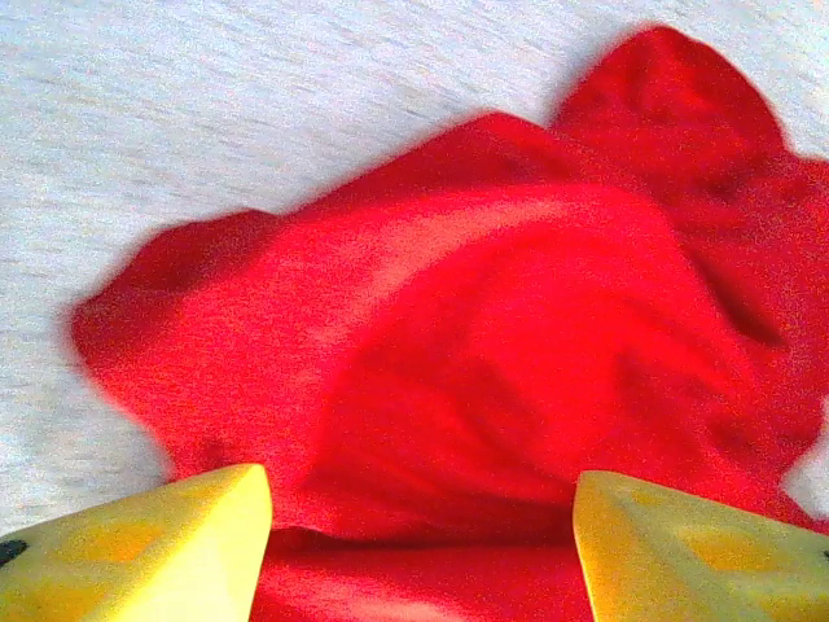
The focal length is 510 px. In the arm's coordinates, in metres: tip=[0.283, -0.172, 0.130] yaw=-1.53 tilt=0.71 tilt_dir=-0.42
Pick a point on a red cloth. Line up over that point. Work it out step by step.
Red cloth: pixel (527, 305)
Going straight down, the gripper lands at: (338, 448)
Gap right in the image ≈ 0.057 m
Gap up in the image ≈ 0.047 m
Image right, in the arm's axes = (cos(yaw), sin(yaw)) = (cos(-1.53), sin(-1.53)) = (0.041, -0.999)
Image up, in the arm's axes = (-sin(yaw), cos(yaw)) = (0.999, 0.041)
Move = gap right × image right + gap up × image up = 0.057 × (0.041, -0.999) + 0.047 × (0.999, 0.041) = (0.049, -0.055) m
Target = tip + move = (0.283, -0.172) + (0.049, -0.055) = (0.332, -0.227) m
Distance to move = √(0.049² + (-0.055)²) = 0.074 m
Lined up to begin with (within 0.02 m)? 0.074 ≥ 0.02, so no
